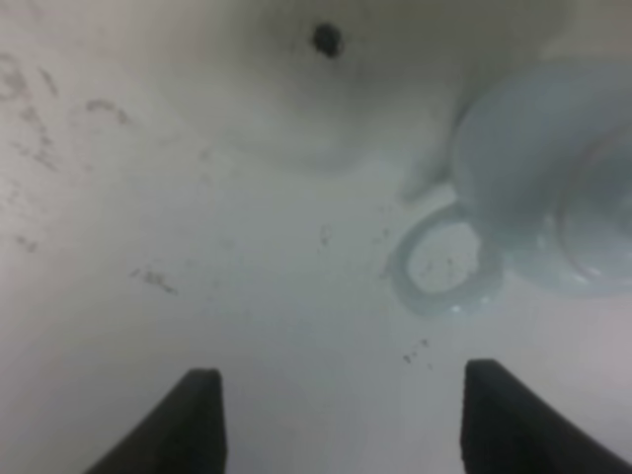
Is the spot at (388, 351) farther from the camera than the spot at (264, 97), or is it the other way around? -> The spot at (388, 351).
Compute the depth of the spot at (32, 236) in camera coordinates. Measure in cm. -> 20.6 cm.
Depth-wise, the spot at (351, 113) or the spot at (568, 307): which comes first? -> The spot at (351, 113).
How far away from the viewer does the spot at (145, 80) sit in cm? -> 19.3 cm.
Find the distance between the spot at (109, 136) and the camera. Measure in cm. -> 19.8 cm.
